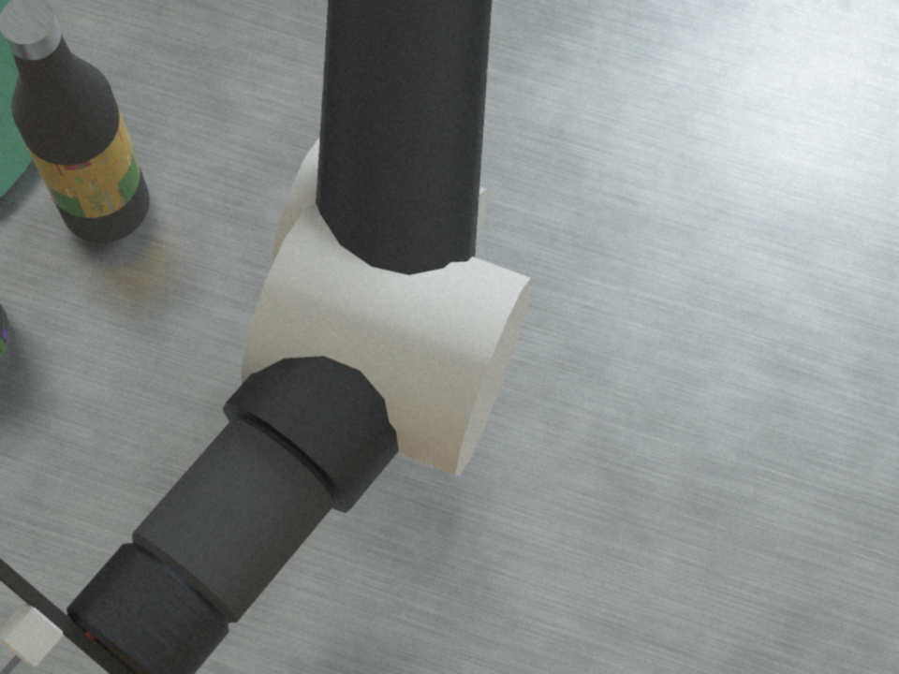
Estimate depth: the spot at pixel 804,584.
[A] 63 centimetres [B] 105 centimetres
B
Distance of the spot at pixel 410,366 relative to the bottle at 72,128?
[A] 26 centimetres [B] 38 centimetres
B
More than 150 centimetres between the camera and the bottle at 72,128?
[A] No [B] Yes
A
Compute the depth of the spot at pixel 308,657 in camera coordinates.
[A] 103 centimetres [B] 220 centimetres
A
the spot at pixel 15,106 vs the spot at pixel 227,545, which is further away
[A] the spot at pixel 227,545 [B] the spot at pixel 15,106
B
